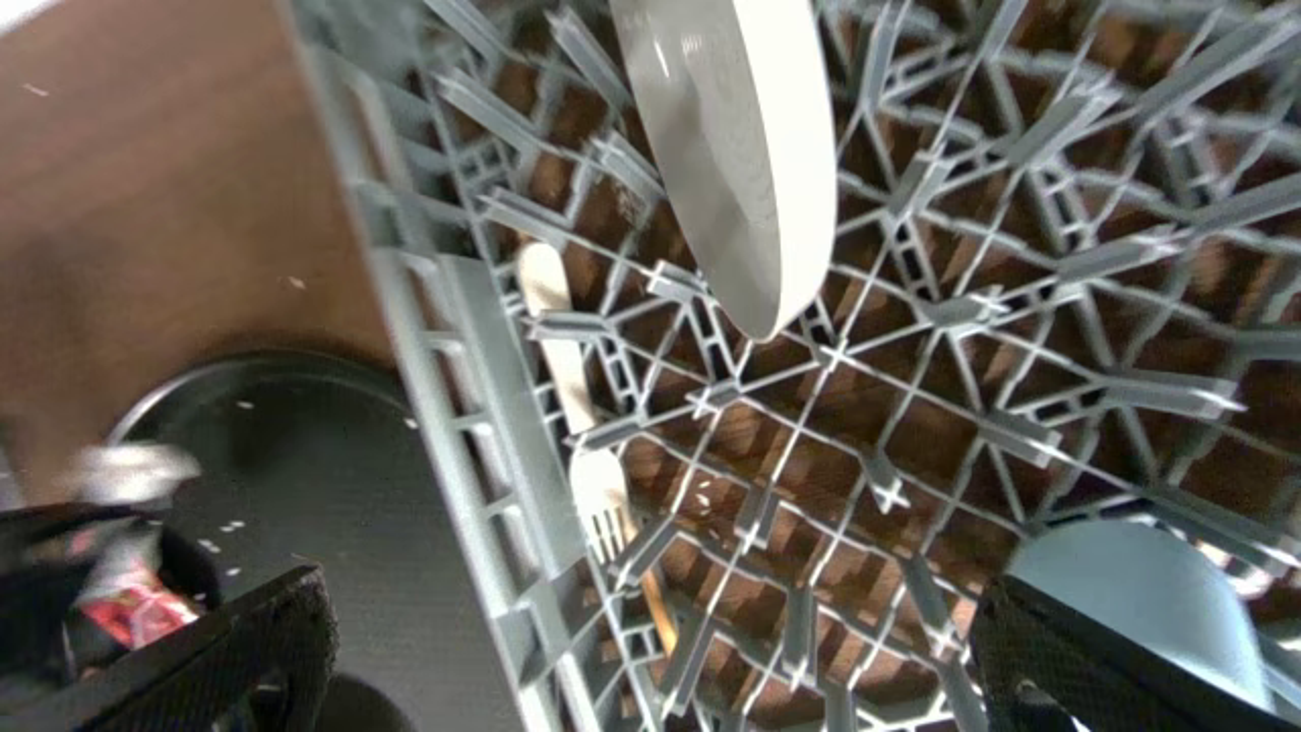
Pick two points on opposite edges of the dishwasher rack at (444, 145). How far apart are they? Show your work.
Physical size ≈ 34.9 cm
Edges: (401, 364), (1251, 364)
Size in the image = 1251 − 401 = 850 px
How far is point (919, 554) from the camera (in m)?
0.303
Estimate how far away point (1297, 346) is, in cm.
25.0
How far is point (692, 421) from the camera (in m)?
0.332
